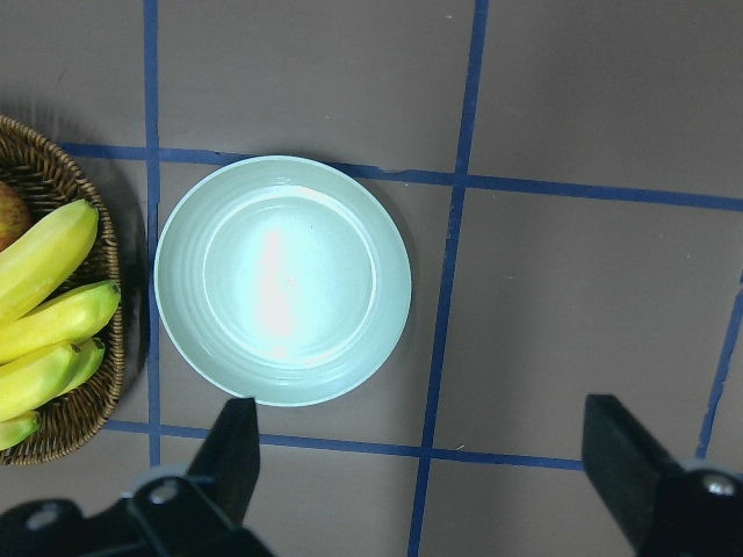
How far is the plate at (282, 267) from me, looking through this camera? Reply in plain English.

Around 432 mm.

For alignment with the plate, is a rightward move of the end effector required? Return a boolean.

False

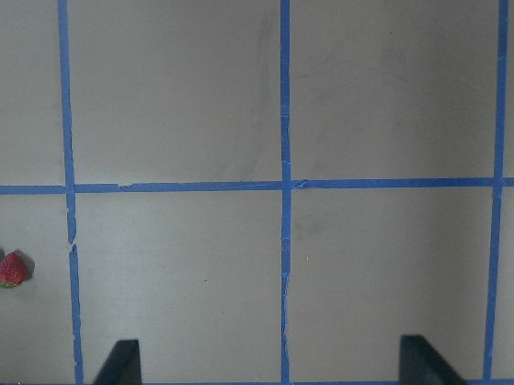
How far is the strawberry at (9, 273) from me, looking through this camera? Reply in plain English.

Around 465 mm.

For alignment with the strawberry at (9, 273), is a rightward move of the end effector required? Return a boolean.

False

